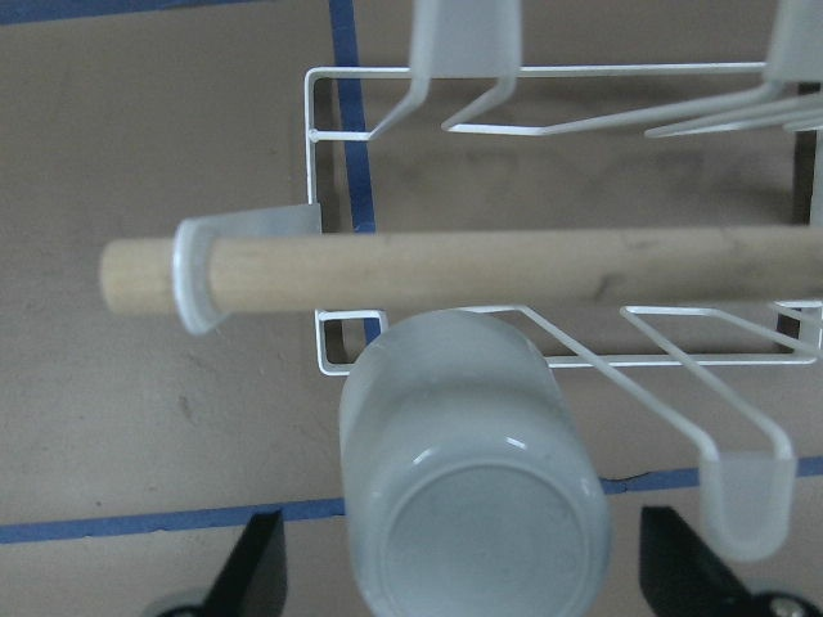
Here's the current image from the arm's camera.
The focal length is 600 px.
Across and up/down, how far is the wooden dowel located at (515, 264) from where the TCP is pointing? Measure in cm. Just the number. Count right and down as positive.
[0.5, -7.1]
